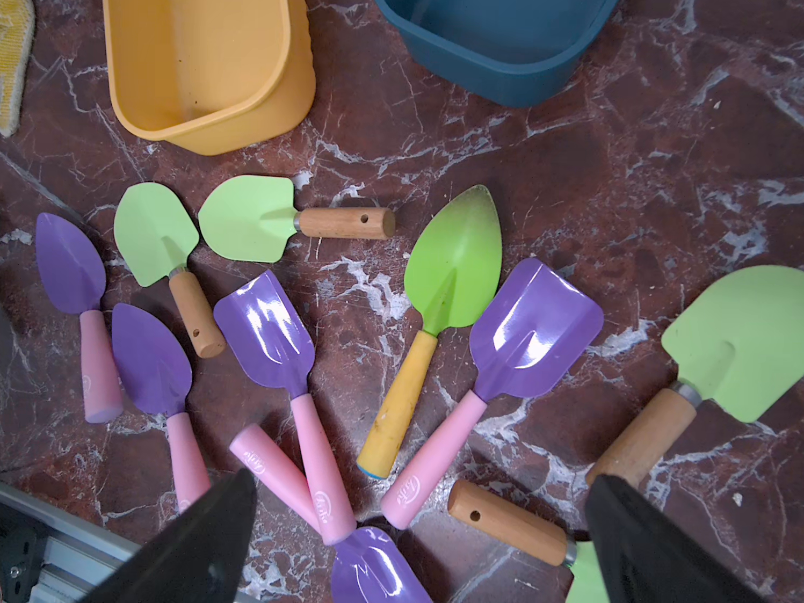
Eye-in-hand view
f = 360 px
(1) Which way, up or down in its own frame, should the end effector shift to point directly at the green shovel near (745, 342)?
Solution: down
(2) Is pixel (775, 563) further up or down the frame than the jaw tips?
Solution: down
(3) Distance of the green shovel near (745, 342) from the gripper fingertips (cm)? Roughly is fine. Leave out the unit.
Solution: 26
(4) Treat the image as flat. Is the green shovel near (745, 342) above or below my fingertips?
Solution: above
